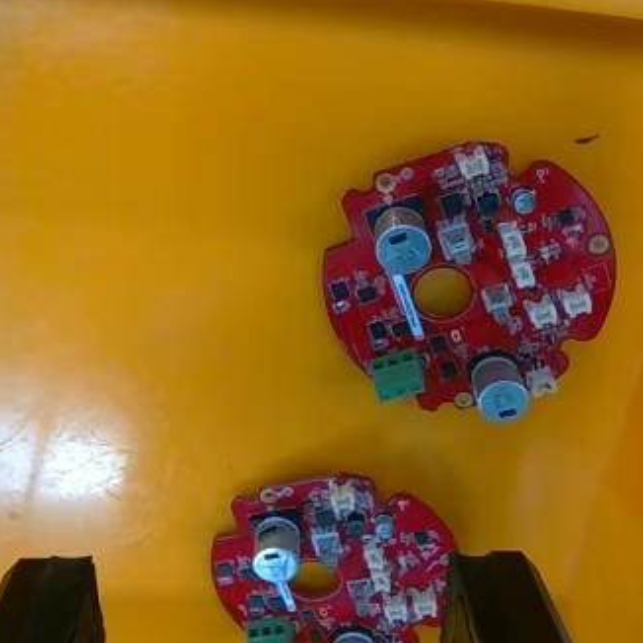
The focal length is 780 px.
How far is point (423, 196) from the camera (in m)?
0.236
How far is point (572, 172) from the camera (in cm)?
24.6
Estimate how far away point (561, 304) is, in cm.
24.2
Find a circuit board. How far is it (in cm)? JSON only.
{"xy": [537, 261], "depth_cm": 24.1}
